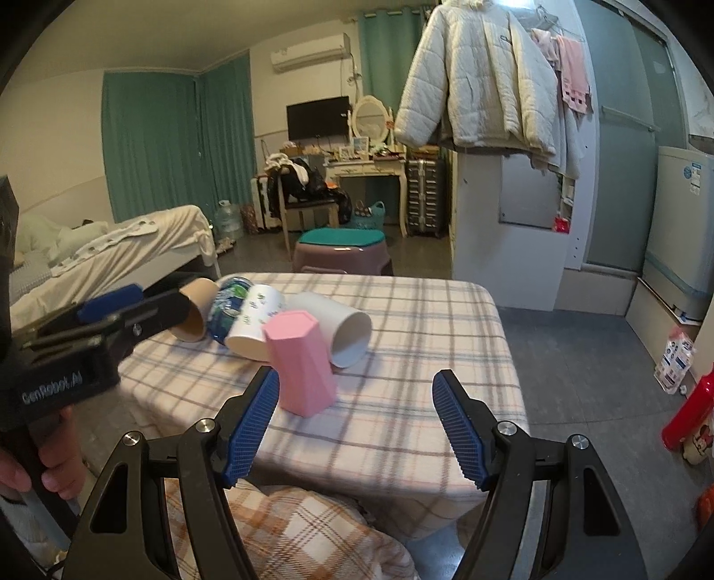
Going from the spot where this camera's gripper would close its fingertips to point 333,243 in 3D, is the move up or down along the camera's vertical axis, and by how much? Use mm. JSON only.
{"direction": "up", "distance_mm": 223}

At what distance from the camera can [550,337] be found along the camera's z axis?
105.8 centimetres

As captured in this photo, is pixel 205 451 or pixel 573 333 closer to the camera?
pixel 205 451

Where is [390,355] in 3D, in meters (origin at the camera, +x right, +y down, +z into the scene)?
(0.041, 0.070, 0.339)

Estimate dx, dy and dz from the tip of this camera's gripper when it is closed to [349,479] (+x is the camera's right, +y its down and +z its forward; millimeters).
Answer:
(-8, 119, 72)

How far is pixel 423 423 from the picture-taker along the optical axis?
0.244 metres

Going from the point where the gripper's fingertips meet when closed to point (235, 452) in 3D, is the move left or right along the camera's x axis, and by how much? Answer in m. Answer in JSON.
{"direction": "left", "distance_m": 0.038}

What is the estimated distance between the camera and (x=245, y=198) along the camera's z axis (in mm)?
3225

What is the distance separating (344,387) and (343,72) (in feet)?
10.059

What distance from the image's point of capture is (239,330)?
294 millimetres

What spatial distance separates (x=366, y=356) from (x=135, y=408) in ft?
1.181

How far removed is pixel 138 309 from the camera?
0.333 ft

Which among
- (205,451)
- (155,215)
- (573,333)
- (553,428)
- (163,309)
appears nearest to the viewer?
(205,451)

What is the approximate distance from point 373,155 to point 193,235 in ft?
5.376

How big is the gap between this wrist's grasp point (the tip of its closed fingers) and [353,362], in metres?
0.204

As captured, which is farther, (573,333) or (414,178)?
(414,178)

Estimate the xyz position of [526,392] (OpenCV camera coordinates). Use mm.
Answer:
(618, 339, 825)

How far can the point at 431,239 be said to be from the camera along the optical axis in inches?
92.80

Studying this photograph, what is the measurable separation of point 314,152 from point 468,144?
2.208 meters

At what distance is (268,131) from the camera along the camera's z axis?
2.692 m

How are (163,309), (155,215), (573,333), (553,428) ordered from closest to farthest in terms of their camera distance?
(163,309)
(553,428)
(573,333)
(155,215)

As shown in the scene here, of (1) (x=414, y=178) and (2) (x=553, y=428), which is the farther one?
(1) (x=414, y=178)

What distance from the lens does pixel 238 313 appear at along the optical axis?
0.320 metres

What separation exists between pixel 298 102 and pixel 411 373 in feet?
10.425

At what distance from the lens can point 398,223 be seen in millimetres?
2537

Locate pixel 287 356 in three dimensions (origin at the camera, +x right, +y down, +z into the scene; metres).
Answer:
(-0.061, 0.050, 0.232)

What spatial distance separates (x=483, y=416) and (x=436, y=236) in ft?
8.185
